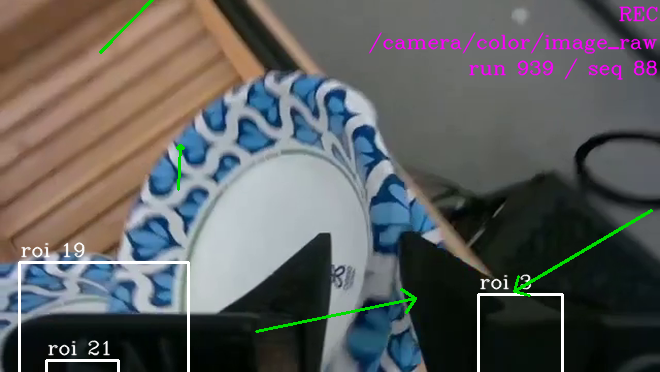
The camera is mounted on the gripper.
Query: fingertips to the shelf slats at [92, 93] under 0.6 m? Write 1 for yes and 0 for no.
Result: 1
